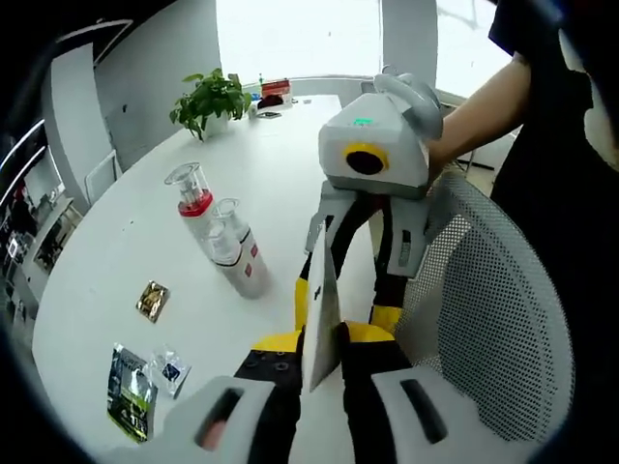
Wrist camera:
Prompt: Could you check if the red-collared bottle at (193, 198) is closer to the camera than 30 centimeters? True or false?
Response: True

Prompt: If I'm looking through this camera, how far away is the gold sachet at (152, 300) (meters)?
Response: It's roughly 0.247 meters from the lens.

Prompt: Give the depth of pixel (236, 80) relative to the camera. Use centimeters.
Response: Close to 72.4 centimeters.

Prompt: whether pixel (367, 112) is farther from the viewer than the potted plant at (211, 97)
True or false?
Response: False

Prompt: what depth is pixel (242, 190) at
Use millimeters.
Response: 444 millimeters or so.

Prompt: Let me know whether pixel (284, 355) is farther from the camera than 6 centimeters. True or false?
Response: True

